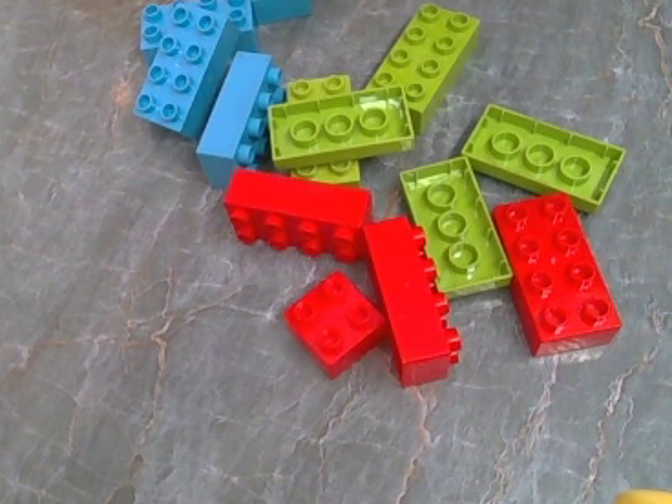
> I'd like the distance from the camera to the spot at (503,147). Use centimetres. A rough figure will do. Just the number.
35
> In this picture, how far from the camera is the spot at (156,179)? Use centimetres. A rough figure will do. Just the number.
37
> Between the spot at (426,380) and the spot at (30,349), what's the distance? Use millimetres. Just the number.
185
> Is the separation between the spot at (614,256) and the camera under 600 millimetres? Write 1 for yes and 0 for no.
1
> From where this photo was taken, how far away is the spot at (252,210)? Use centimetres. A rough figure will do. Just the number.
32
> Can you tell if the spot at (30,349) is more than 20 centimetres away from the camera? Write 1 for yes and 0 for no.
1
